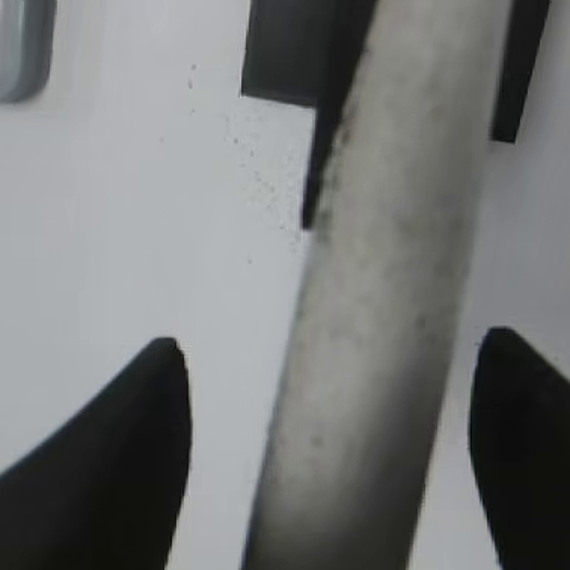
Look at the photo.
I need to know whether the knife handle at column 382, row 297 is less than 4cm from the hand's fingertips. Answer yes or no.
Answer: No.
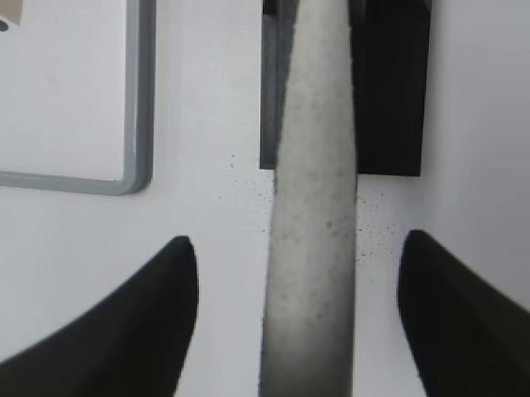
I need to know whether the knife handle at column 311, row 211 is less than 2cm from the hand's fingertips. Answer yes or no.
Answer: No.
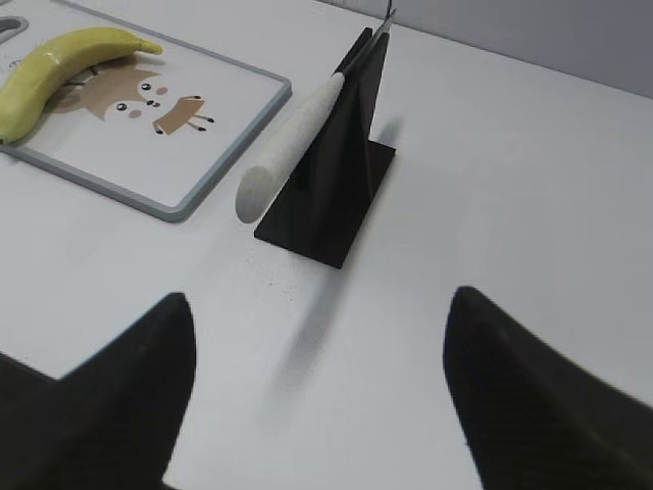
I need to know whether the black stand at column 332, row 184 is less than 10cm from the hand's fingertips. Answer yes or no.
Answer: No.
